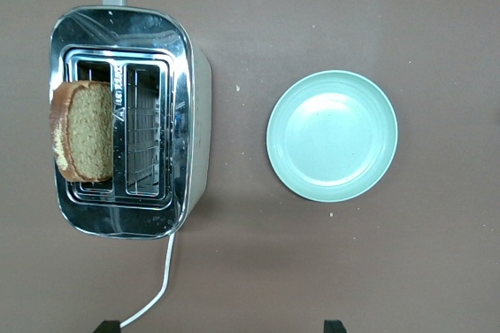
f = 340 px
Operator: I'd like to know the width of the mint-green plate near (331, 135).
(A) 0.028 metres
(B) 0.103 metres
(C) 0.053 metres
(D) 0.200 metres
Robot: (D)
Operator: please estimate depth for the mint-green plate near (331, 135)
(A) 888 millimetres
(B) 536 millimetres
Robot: (B)
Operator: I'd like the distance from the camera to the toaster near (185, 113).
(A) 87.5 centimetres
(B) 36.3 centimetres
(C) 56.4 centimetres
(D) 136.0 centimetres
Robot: (B)
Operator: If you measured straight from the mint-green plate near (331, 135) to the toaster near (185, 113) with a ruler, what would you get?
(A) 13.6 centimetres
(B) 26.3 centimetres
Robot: (B)
